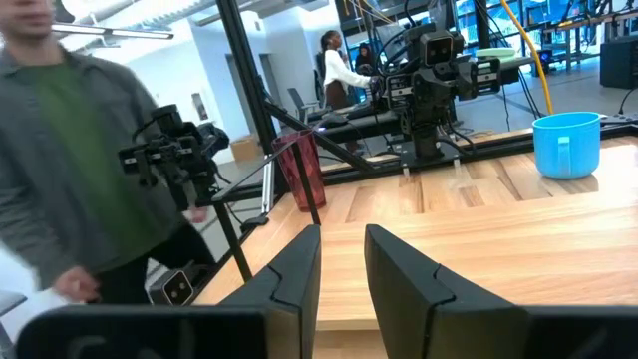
In this image, the depth of pixel [405, 81] is roughly 22 in.
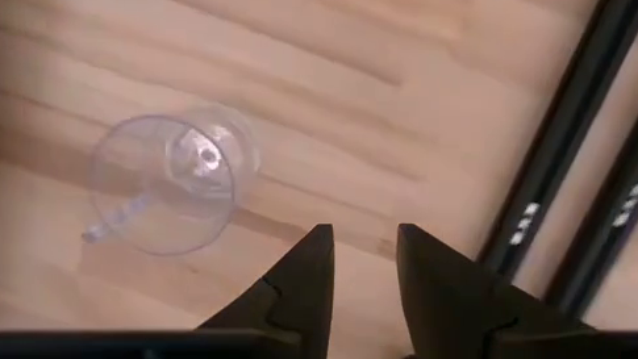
In this image, the depth of pixel [203, 41] is roughly 11 in.
